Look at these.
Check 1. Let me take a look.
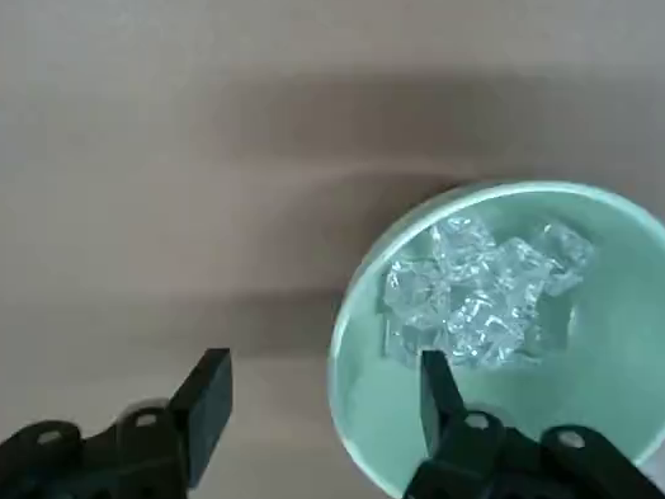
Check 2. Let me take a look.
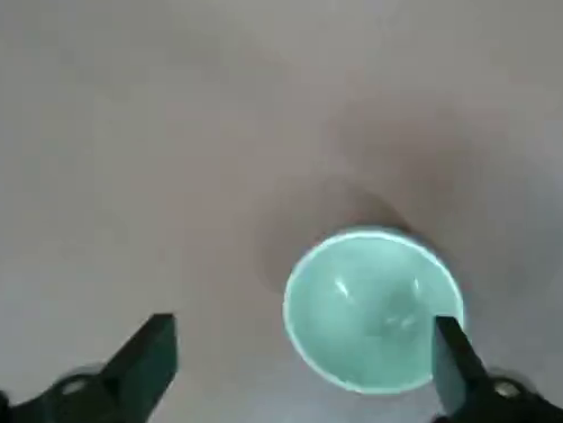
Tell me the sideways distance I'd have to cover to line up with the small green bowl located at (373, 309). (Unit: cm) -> 4.0 right
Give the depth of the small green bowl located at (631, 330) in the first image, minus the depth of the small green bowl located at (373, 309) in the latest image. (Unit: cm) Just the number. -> -18.1
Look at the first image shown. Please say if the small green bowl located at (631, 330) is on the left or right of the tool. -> right
